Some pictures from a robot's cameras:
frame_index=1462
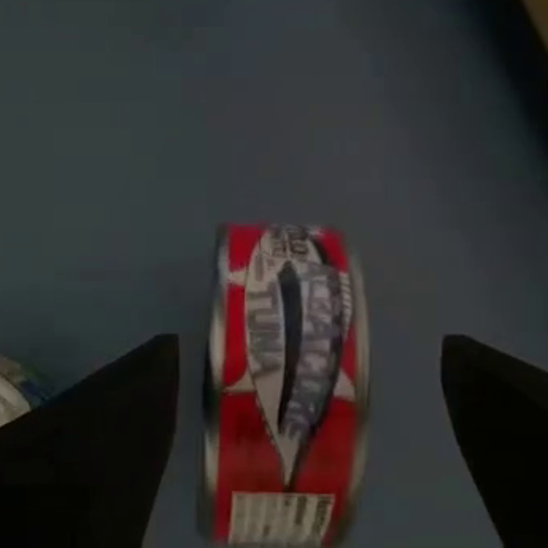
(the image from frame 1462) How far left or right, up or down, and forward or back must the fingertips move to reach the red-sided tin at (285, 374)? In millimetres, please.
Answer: left by 6, down by 3, back by 3
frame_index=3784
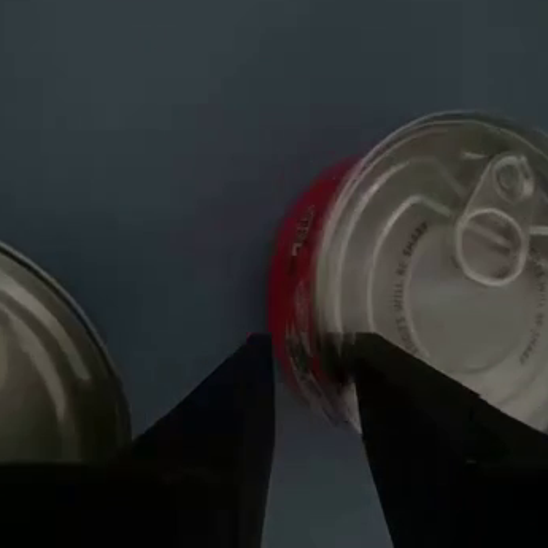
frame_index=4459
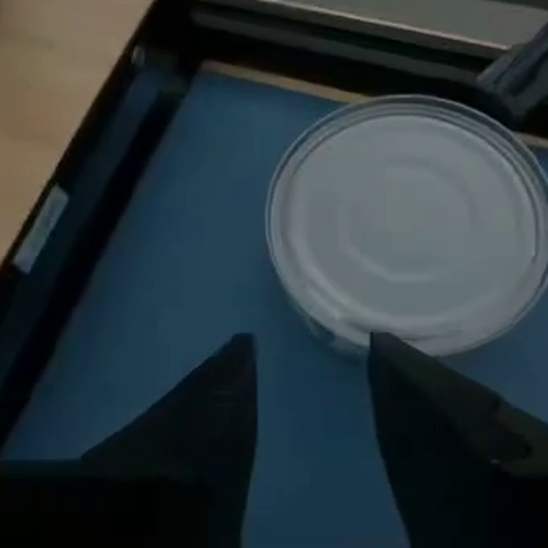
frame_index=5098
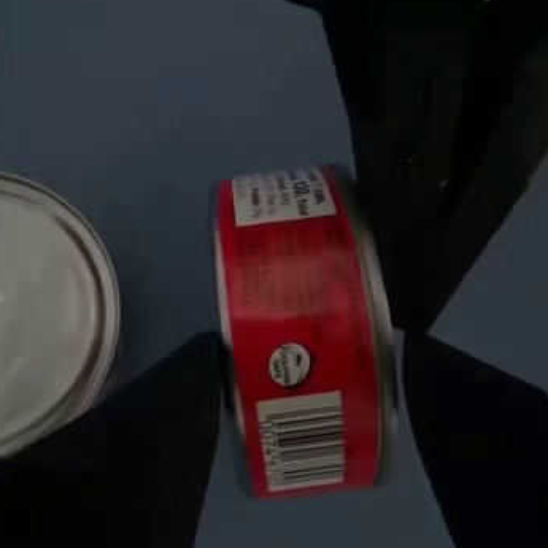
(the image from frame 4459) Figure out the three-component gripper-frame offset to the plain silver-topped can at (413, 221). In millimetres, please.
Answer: right by 33, up by 15, forward by 48
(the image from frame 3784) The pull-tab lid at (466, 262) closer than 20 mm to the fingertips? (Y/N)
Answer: N
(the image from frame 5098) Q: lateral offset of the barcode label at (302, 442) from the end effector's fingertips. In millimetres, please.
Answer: left by 3
